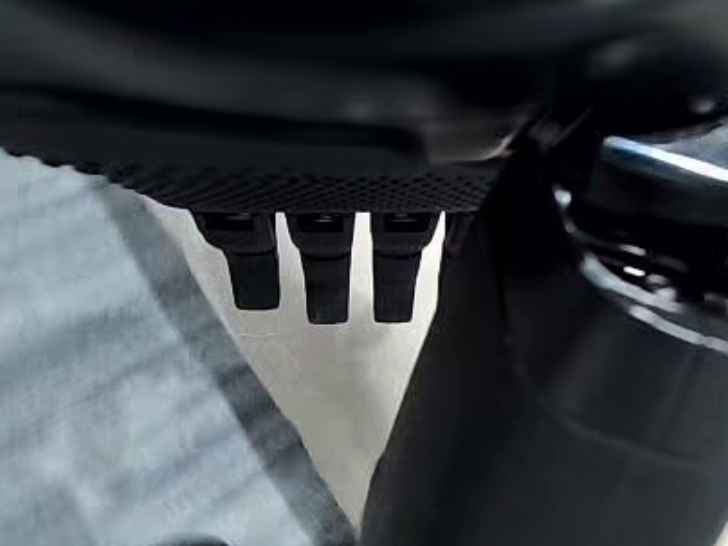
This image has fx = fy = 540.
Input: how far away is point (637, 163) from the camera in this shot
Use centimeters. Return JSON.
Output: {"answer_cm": 5.9}
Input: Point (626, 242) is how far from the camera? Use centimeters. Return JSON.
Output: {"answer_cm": 6.4}
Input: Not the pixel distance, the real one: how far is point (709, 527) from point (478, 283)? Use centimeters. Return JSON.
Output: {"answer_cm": 4.2}
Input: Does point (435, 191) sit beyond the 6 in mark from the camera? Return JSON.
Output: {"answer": false}
